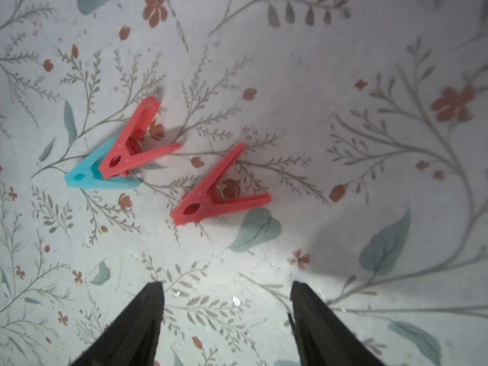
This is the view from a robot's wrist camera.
Prompt: Numbering them 1 and 2 from the right in this photo, which gets number 1, the teal clothespin at 84,177 or the lone red clothespin at 214,196?
Response: the lone red clothespin

Prompt: If the photo is flipped horizontally, on which side of the lone red clothespin at 214,196 would the teal clothespin at 84,177 appear: left or right?
Response: right

